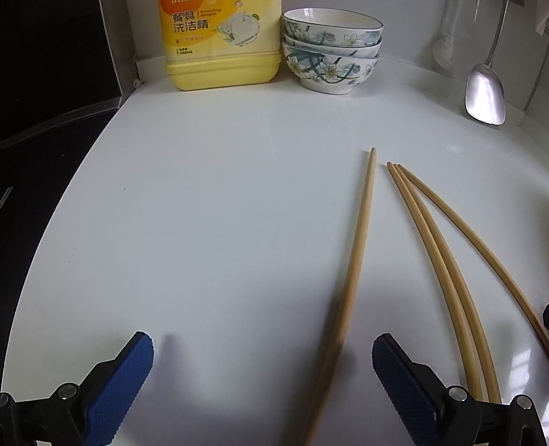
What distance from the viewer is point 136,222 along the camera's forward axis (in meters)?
0.165

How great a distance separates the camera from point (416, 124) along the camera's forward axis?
28.0 centimetres

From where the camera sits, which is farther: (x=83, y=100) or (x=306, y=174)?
(x=83, y=100)

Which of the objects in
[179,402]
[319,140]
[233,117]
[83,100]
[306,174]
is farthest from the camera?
[83,100]

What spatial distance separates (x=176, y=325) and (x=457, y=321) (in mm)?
156

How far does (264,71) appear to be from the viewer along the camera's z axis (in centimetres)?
30.0

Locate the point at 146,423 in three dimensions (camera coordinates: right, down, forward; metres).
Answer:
(-0.058, 0.089, 0.089)

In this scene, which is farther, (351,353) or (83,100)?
(83,100)

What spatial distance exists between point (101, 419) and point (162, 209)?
0.457 feet

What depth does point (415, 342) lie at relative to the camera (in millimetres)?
120

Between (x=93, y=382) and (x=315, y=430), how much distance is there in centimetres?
9.3

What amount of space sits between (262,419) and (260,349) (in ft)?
0.109

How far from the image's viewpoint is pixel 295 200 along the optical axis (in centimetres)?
18.1

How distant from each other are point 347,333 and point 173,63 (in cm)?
32.3

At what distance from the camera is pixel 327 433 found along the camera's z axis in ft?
0.302

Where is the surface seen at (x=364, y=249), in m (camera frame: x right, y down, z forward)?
(0.054, 0.015, 0.158)

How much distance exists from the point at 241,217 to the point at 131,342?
100 millimetres

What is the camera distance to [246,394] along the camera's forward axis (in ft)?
0.339

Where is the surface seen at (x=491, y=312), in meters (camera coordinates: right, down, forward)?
(0.144, 0.053, 0.131)

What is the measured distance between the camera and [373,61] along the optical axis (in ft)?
0.860

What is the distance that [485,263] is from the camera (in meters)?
0.156

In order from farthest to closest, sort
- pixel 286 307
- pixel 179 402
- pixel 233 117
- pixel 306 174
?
pixel 233 117
pixel 306 174
pixel 286 307
pixel 179 402

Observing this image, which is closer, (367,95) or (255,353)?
(255,353)
